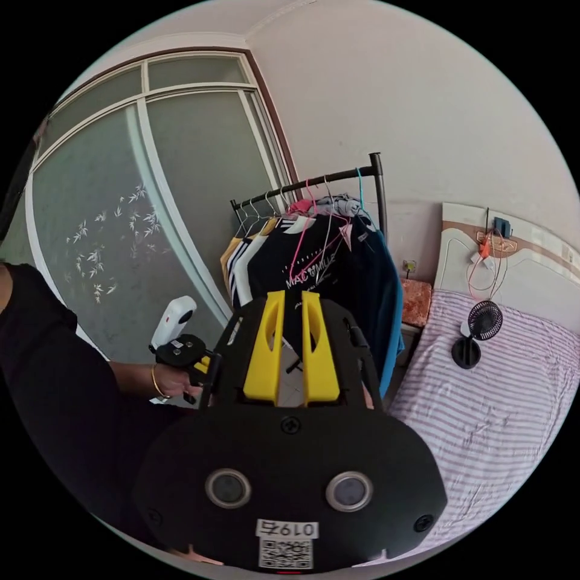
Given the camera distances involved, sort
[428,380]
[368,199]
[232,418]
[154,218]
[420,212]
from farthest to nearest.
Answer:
[368,199] → [420,212] → [154,218] → [428,380] → [232,418]

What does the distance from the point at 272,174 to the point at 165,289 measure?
1.097m

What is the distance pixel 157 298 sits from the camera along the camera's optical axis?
0.758 meters

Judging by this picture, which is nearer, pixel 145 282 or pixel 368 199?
pixel 145 282

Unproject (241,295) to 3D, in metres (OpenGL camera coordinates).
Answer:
(-0.169, -0.003, -0.554)

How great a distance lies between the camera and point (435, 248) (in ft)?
2.880

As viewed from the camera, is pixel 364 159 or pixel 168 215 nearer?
pixel 168 215

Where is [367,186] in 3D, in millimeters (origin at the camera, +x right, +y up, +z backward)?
(546, 781, -1019)

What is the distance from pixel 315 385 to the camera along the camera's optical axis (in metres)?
0.062

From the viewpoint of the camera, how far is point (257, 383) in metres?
0.063

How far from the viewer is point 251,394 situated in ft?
0.194

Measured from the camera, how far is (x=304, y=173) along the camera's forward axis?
45.74 inches

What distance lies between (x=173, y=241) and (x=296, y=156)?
1.119 metres

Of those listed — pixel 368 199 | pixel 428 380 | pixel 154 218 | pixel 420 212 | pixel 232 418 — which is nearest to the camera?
pixel 232 418

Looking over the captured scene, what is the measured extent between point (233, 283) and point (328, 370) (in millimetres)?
567

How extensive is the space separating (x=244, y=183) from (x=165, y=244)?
663 mm

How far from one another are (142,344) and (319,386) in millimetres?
1100

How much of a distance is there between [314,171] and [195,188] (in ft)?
2.861

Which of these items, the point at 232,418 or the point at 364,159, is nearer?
the point at 232,418

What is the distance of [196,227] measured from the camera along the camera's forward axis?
850 millimetres

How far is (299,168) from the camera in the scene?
3.812 ft

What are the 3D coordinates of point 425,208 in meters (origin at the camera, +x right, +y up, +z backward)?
(0.862, 0.552, -0.807)

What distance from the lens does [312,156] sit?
40.74 inches
